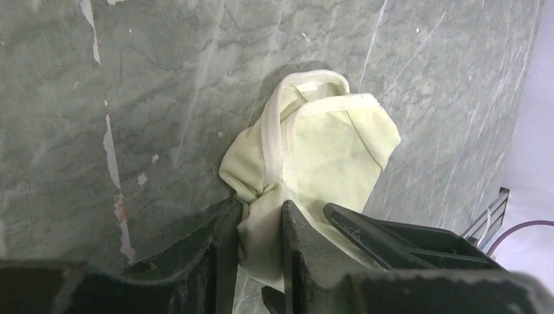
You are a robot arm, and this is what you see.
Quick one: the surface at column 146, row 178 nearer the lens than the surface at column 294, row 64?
Yes
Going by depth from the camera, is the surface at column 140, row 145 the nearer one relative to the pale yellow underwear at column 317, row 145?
Yes
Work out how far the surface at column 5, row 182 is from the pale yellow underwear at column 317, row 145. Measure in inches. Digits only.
4.9
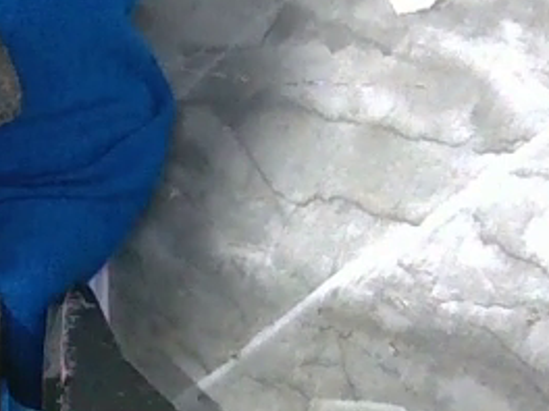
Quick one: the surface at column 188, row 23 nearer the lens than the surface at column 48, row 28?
No
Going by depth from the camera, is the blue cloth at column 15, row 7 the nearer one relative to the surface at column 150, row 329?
Yes
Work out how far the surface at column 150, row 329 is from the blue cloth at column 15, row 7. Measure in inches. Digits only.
2.2
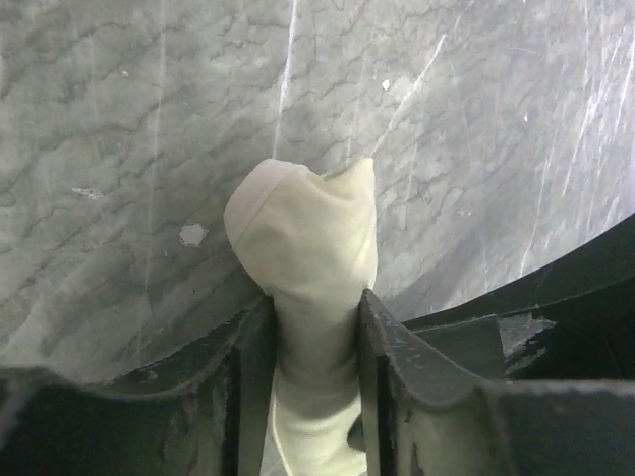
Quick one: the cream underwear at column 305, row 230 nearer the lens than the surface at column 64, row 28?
No
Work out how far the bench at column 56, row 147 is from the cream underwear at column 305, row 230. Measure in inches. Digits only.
2.5
